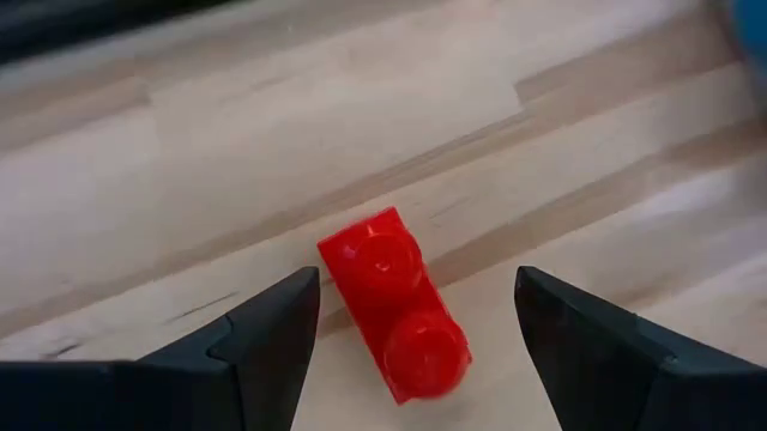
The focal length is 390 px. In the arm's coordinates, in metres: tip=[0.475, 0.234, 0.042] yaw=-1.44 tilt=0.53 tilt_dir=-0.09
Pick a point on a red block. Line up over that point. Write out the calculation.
Red block: pixel (414, 335)
Where the gripper would land: (415, 286)
Gap right in the picture ≈ -0.001 m
Gap up in the picture ≈ -0.015 m
Picture right, in the arm's axes = (cos(yaw), sin(yaw)) = (cos(-1.44), sin(-1.44)) = (0.130, -0.991)
Picture up, in the arm's axes = (-sin(yaw), cos(yaw)) = (0.991, 0.130)
Move = gap right × picture right + gap up × picture up = -0.001 × (0.130, -0.991) + (-0.015) × (0.991, 0.130) = (-0.015, -0.001) m
Goal = tip + move = (0.475, 0.234) + (-0.015, -0.001) = (0.460, 0.233) m
Length of the move = √((-0.015)² + (-0.001)²) = 0.015 m
Lined up before the move (within 0.02 m)? 0.015 < 0.02, so yes
